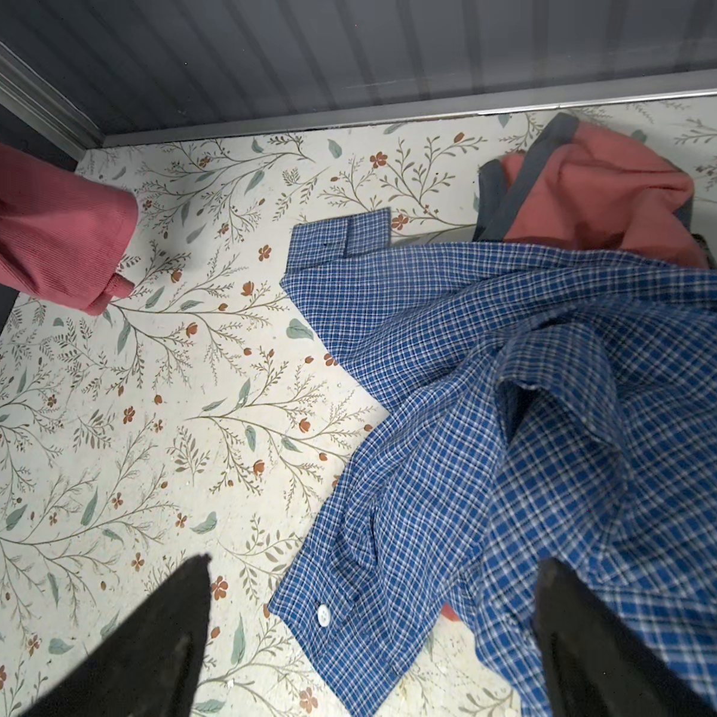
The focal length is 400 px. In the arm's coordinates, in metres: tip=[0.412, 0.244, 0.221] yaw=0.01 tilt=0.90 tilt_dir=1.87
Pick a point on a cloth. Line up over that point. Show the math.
Cloth: pixel (678, 429)
Spot straight below the gripper: (458, 548)
Offset right in the image: about 0.100 m
Offset up in the image: about 0.044 m
Image right, in the arm's axes = (cos(yaw), sin(yaw)) = (cos(0.01), sin(0.01)) = (1.000, 0.010)
Image up, in the arm's axes = (-sin(yaw), cos(yaw)) = (-0.010, 1.000)
Move = offset right * image right + offset up * image up = 0.100 * (1.000, 0.010) + 0.044 * (-0.010, 1.000) = (0.100, 0.045) m
Target = tip + move = (0.412, 0.244) + (0.100, 0.045) = (0.512, 0.289) m
Distance to move = sqrt(0.100^2 + 0.045^2) = 0.110 m
Lined up before moving (within 0.02 m)? 0.110 >= 0.02, so no
